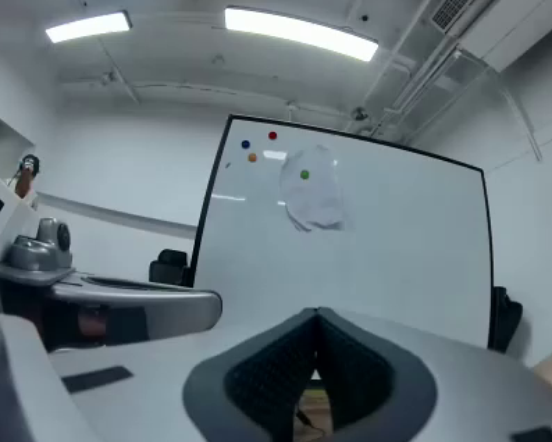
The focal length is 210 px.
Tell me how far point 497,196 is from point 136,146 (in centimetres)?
414.9

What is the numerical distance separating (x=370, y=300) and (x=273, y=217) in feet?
1.42

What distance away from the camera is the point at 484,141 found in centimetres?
129.9

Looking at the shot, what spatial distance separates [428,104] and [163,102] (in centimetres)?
368.4

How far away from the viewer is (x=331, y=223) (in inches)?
26.23

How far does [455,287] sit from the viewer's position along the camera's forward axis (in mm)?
626

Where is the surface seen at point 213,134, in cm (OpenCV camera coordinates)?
(-85.4, -113.2, 265.8)

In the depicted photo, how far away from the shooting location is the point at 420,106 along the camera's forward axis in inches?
79.06

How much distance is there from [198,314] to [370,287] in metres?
0.66

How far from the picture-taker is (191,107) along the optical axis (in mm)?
2749

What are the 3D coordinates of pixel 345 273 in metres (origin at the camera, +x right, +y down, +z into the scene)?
(0.225, 0.175, 0.658)

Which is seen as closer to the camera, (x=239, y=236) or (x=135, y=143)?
(x=239, y=236)

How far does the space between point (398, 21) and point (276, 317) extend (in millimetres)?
2468

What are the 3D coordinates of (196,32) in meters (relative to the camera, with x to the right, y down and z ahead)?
(-0.941, -1.975, 1.758)

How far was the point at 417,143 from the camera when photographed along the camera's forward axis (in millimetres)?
2368

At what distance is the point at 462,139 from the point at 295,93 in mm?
2076

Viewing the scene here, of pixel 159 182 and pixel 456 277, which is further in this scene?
pixel 159 182

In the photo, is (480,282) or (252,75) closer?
(480,282)

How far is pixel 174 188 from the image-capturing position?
8.236ft

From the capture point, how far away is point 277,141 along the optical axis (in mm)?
755

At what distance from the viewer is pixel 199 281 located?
666 millimetres

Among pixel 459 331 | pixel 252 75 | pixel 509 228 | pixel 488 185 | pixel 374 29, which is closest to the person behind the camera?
pixel 459 331

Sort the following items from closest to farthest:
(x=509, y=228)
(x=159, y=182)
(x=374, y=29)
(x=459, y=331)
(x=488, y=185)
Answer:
1. (x=459, y=331)
2. (x=509, y=228)
3. (x=488, y=185)
4. (x=374, y=29)
5. (x=159, y=182)
